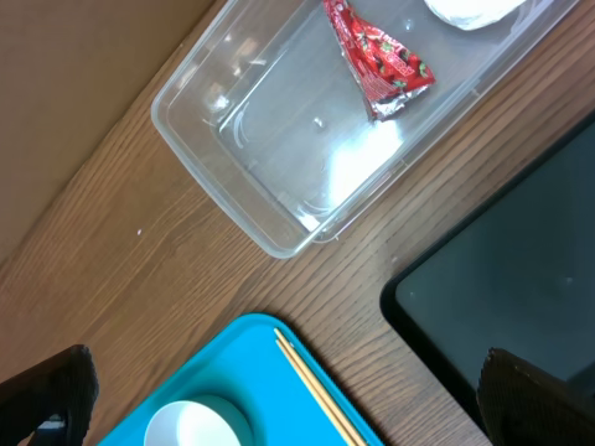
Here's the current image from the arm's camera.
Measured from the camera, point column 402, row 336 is 38 centimetres away.
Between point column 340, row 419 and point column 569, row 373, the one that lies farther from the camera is point column 340, row 419.
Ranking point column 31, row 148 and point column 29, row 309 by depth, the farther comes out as point column 29, row 309.
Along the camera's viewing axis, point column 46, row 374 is 8 centimetres out.
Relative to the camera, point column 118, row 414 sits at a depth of 50 centimetres.
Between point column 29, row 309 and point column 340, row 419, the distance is 45 centimetres.
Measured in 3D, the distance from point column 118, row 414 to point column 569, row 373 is 49 centimetres.
